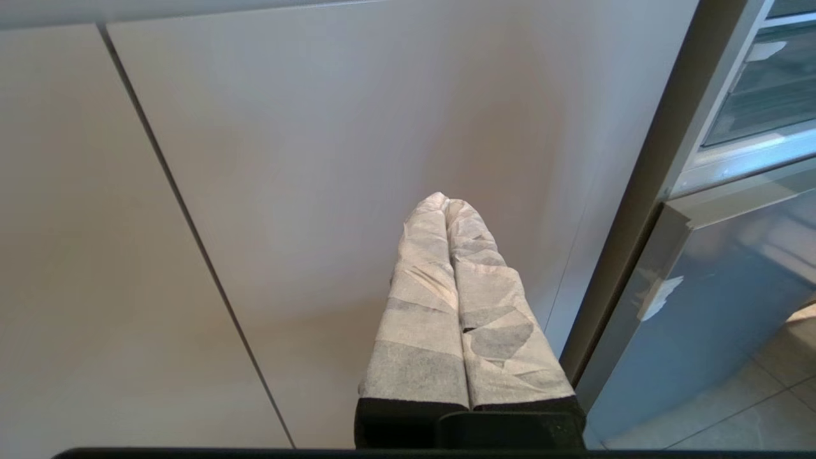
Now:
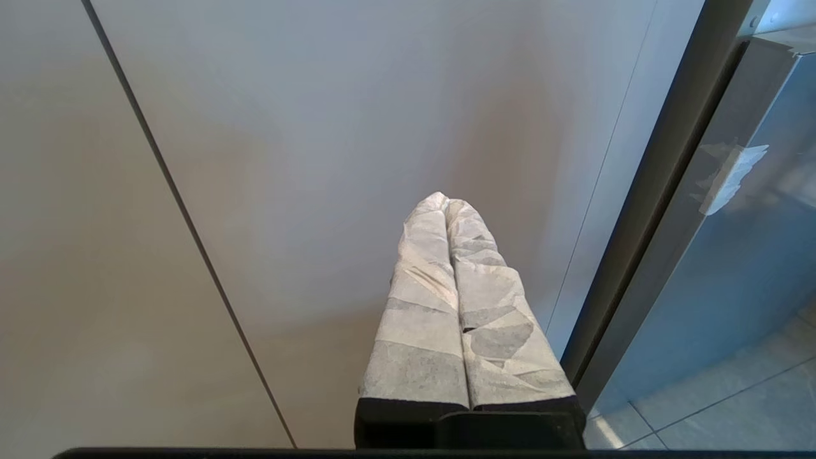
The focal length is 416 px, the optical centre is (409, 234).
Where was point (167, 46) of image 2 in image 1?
[248, 257]
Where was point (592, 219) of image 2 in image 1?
[559, 309]
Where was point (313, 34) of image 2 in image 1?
[346, 238]
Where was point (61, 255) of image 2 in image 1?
[160, 378]
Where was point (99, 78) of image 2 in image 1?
[203, 279]
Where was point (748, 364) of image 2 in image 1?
[706, 406]
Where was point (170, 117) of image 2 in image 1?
[245, 293]
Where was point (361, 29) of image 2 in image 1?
[379, 232]
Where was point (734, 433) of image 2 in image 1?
out of view
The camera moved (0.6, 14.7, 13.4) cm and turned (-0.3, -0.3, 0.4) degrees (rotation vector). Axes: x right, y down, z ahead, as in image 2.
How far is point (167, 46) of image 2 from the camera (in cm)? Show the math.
Same point in image 1: (248, 257)
Lens distortion: small
Without the rotation = (248, 257) rotated by (0.3, 0.3, -0.4) degrees = (251, 256)
Shift in y = 256 - 46 = 210 px
Pixels from centre = 256 - 234 = 22 px
Depth = (focal length × move down - pixels from centre × move ahead) / shift = (416 × 14.7 - 22 × 13.4) / 210 = (6115.2 - 294.8) / 210 = 5820.4 / 210 = 27.7 cm
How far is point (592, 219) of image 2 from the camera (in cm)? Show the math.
Same point in image 1: (559, 309)
Lens distortion: small
Without the rotation = (559, 309) rotated by (0.3, 0.3, -0.4) degrees = (562, 306)
Shift in y = 306 - 219 = 87 px
Pixels from centre = 306 - 234 = 72 px
Depth = (focal length × move down - pixels from centre × move ahead) / shift = (416 × 14.7 - 72 × 13.4) / 87 = (6115.2 - 964.8) / 87 = 5150.4 / 87 = 59.2 cm
